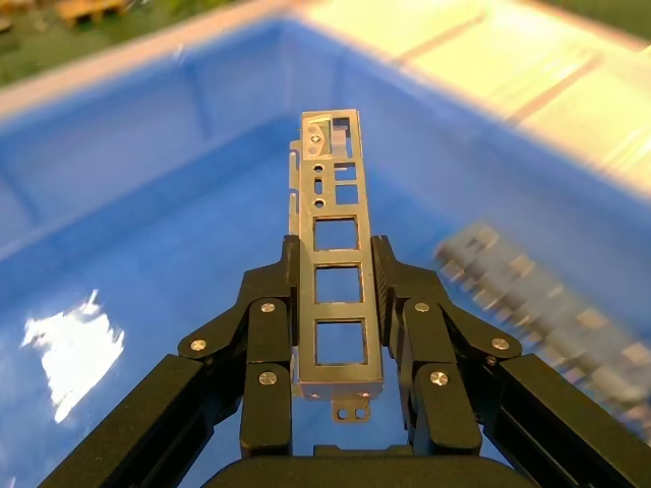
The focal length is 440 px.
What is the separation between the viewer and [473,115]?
23.9 cm

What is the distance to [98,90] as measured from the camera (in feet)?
0.829

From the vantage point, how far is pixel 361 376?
137 millimetres

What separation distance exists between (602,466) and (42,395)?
0.783ft

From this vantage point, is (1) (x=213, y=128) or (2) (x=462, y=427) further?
(1) (x=213, y=128)

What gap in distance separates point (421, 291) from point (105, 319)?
0.631 ft

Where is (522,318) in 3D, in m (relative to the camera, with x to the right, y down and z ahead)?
(0.104, 0.040, 0.237)

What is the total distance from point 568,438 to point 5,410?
0.801 feet

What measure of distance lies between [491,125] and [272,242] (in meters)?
0.144

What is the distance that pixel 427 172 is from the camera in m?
0.283

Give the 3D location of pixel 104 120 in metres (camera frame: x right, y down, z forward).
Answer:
(-0.134, -0.075, 0.263)

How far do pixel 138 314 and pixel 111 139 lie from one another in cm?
11.3

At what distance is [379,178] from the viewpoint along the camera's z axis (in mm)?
313

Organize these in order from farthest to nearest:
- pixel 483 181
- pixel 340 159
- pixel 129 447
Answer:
pixel 483 181 → pixel 340 159 → pixel 129 447

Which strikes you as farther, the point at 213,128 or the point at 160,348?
the point at 213,128

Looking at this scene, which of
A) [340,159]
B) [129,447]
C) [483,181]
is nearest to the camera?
[129,447]

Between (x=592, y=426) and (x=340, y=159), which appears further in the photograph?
(x=340, y=159)

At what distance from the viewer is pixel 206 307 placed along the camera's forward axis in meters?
0.250

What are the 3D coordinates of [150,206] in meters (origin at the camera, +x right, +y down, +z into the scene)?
(-0.120, -0.025, 0.298)

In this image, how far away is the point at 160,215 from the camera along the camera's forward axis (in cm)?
29.4

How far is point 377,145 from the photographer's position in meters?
0.305

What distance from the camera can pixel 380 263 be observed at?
0.144 meters

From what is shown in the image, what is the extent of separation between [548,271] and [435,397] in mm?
190
